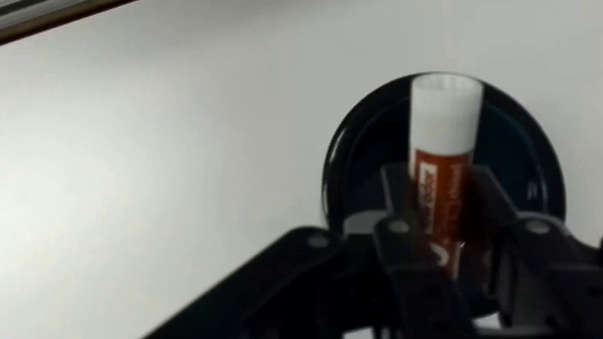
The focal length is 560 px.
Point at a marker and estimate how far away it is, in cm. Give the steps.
Position in the image: (445, 115)
Opposite edges: (441, 247), (447, 73)
Apparent size = sqrt((447 - 441)^2 + (247 - 73)^2) = 174 px
Actual size: about 4.9 cm
Distance from the camera = focal length * actual size / apparent size = 560 * 4.9 / 174 = 15.8 cm
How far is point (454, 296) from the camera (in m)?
0.10
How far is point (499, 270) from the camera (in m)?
0.14
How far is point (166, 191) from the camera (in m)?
0.32
